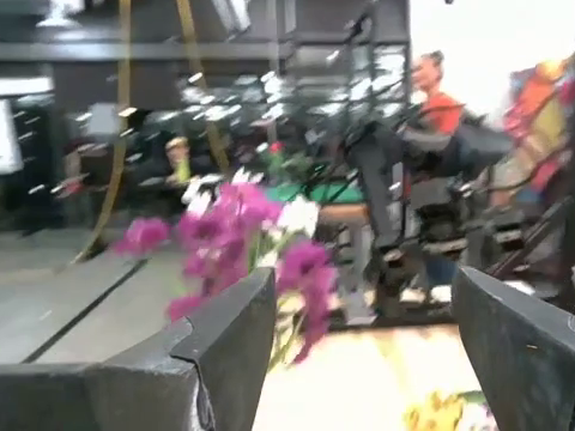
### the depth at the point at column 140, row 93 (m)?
4.247 metres

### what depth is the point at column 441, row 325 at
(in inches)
28.9 inches

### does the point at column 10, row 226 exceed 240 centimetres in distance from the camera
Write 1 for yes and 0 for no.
1

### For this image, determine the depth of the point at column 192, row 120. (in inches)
166.9 inches

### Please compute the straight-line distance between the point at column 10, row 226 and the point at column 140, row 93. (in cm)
201.8 centimetres

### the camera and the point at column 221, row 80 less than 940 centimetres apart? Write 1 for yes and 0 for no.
1

